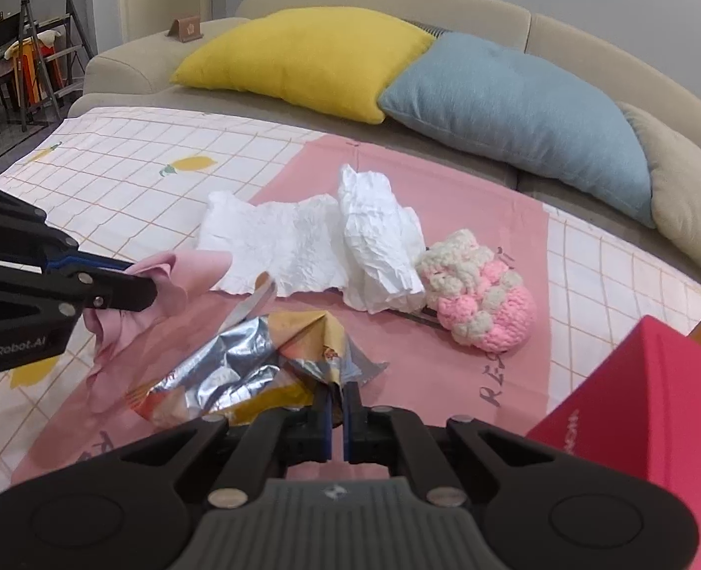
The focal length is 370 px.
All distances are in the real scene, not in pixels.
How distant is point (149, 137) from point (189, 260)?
0.385 metres

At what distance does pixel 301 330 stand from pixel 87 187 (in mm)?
379

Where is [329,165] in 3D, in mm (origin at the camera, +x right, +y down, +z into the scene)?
(-23, -132, 398)

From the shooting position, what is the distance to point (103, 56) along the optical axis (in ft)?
2.092

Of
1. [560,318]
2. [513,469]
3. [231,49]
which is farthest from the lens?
[231,49]

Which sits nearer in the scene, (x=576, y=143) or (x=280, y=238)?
(x=280, y=238)

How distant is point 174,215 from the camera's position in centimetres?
31.9

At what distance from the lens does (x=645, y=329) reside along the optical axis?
11.8cm

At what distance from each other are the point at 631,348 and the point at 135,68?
0.943m

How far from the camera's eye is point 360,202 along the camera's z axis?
0.255 metres

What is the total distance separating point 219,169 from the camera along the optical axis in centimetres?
38.2

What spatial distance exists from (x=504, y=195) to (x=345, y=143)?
0.199m

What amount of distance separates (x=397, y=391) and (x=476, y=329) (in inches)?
2.48

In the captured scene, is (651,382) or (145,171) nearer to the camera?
(651,382)

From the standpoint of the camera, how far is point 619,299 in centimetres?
30.5

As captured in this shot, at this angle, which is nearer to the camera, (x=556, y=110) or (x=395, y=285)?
(x=395, y=285)

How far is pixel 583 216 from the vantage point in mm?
448

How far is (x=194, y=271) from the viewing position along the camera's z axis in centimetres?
17.7

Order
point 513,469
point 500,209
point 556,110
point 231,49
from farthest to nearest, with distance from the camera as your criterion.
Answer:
point 231,49
point 556,110
point 500,209
point 513,469

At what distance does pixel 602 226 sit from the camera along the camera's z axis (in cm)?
44.1

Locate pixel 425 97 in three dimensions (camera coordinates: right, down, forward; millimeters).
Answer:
(100, -248, 443)

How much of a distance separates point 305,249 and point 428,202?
0.494 feet

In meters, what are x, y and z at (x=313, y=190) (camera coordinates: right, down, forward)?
(-0.036, -0.095, 0.365)
